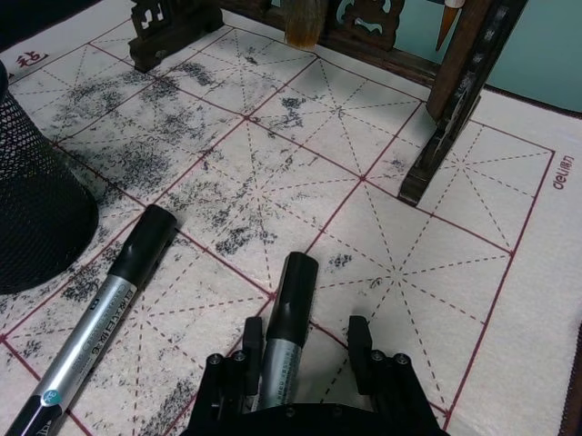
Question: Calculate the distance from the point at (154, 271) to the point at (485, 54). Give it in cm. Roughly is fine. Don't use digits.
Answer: Twenty-one centimetres

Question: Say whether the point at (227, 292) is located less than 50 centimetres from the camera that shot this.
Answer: Yes

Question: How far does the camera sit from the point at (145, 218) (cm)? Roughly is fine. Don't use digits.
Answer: Twenty centimetres

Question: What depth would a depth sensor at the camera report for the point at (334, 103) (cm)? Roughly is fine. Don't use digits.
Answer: Twenty-eight centimetres

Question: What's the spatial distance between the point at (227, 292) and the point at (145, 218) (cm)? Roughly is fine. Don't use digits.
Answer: Six centimetres

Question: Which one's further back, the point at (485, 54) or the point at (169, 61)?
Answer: The point at (169, 61)

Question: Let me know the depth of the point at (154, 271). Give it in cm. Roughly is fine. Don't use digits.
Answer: Twenty centimetres

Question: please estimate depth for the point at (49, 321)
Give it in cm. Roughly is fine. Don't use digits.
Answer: Nineteen centimetres

